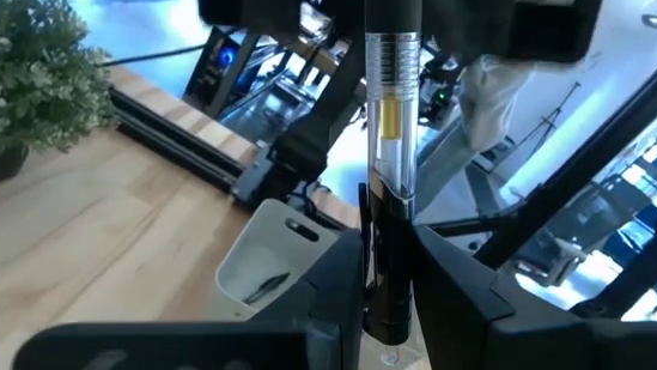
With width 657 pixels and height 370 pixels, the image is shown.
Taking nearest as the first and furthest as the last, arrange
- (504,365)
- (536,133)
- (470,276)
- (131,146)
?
(504,365) < (470,276) < (131,146) < (536,133)

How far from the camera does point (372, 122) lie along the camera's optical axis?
89 millimetres

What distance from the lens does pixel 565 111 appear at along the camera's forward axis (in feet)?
13.882

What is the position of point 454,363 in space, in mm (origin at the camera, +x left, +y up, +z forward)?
(-23, -33, 71)

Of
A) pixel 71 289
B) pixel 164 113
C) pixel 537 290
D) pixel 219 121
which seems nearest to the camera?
pixel 71 289

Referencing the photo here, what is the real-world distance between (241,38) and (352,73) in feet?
6.763

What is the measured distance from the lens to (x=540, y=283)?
8.461 ft

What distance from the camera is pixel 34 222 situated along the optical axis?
43.9cm

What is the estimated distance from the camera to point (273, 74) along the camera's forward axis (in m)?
3.069

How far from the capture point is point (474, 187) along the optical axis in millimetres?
4128

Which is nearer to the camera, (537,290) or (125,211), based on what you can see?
(125,211)

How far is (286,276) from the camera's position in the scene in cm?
56.8

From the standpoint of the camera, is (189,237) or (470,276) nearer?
(470,276)

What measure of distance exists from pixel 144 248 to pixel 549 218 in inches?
22.71

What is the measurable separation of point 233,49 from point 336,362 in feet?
8.411

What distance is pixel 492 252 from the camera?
629 millimetres

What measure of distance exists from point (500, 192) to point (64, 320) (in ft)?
14.162

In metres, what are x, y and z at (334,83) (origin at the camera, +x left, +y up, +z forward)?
(-0.010, 0.152, 0.578)

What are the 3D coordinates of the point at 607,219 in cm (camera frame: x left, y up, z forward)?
(-217.9, -27.1, 289.5)

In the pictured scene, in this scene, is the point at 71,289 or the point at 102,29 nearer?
the point at 71,289

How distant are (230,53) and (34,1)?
7.098 ft

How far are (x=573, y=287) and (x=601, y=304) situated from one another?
2636 mm

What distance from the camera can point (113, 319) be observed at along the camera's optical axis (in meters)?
0.403
